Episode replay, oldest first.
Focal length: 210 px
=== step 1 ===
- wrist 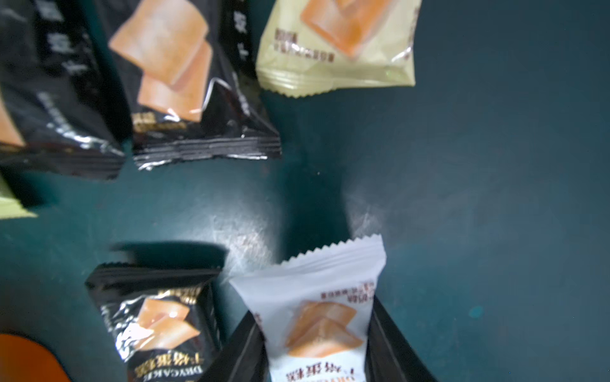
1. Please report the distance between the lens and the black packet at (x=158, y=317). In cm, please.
9.7
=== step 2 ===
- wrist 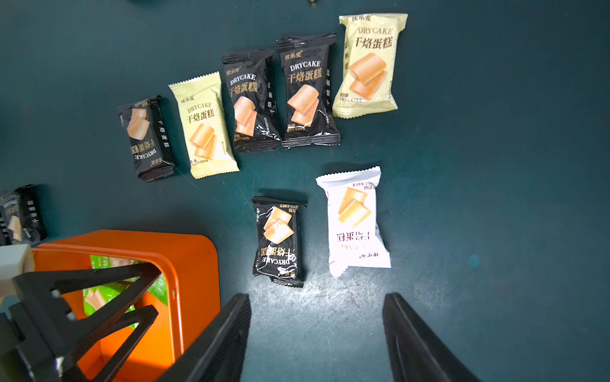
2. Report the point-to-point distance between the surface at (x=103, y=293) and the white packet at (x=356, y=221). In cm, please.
29.9
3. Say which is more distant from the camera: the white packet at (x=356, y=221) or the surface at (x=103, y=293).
surface at (x=103, y=293)
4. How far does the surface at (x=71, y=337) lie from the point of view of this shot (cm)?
13.7
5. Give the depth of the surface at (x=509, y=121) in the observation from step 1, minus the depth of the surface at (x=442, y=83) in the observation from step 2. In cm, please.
-8.4
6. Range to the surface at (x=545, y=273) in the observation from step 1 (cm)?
12.8
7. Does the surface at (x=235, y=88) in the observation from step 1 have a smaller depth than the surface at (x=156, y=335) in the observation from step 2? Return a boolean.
true
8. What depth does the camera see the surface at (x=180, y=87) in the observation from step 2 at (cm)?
22.2
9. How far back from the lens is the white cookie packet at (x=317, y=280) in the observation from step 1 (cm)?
6.7
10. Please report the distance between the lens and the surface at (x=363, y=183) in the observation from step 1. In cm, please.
10.1
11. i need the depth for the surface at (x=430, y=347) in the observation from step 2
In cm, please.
6.6
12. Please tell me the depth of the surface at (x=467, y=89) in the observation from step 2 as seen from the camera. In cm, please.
17.6
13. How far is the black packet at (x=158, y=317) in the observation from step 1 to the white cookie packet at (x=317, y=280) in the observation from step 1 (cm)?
8.2
